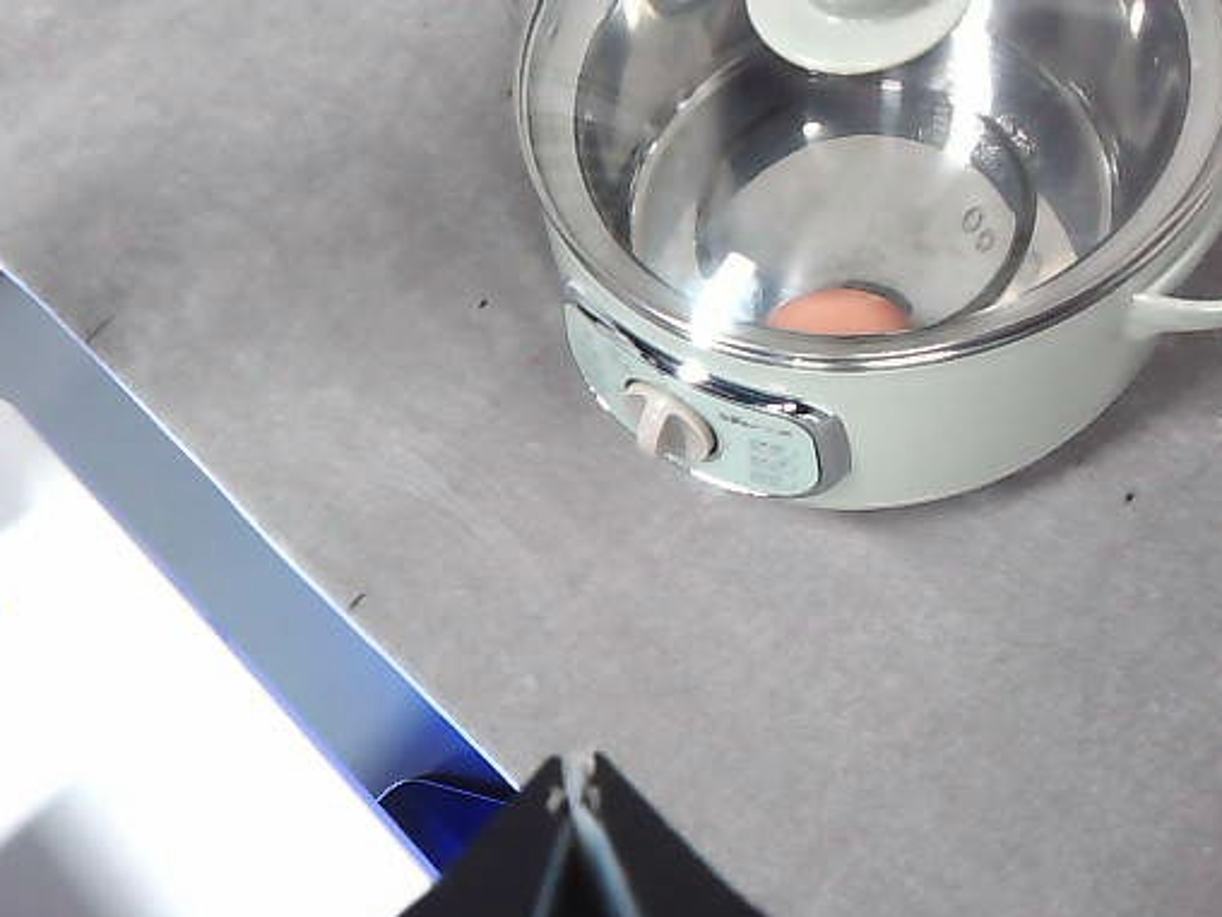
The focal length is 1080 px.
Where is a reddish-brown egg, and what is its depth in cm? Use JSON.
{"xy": [840, 314], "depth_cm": 44.9}
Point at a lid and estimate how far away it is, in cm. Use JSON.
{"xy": [1040, 145], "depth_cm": 44.3}
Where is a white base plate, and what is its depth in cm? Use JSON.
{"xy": [54, 699], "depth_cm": 49.8}
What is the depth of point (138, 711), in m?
0.488
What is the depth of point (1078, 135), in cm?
42.7
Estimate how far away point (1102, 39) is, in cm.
40.1
